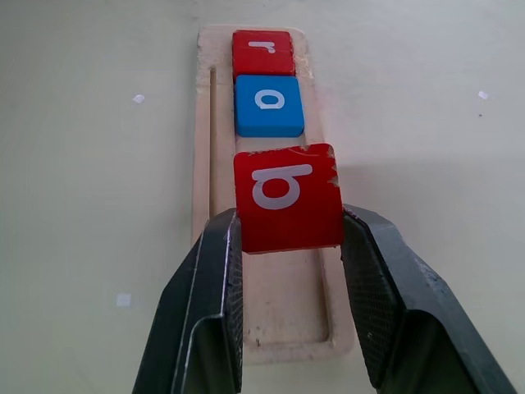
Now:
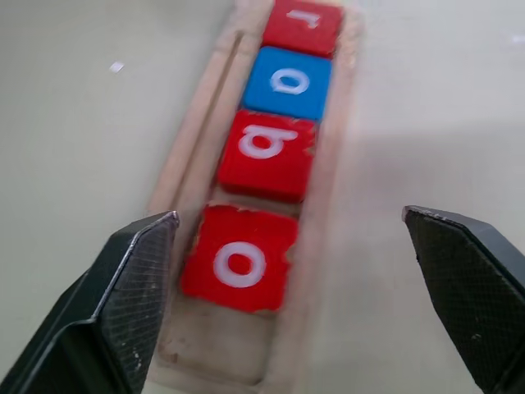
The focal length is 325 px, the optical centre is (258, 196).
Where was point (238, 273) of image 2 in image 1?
moved
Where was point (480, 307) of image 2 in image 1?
on the gripper
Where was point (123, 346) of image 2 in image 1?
on the gripper
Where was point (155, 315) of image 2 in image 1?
on the gripper
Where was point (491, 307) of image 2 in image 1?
on the gripper
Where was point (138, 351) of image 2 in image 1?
on the gripper
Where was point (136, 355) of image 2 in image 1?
on the gripper
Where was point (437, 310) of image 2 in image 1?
on the gripper
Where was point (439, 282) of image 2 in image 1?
on the gripper
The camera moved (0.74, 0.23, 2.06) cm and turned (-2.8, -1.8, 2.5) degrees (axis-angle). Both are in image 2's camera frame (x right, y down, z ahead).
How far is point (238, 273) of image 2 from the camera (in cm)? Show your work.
In image 1: it moved, so can't triangulate
Estimated depth ≈ 9.6 cm
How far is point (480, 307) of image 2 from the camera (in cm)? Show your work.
In image 1: it moves with the camera, so can't triangulate
Estimated depth ≈ 6.6 cm
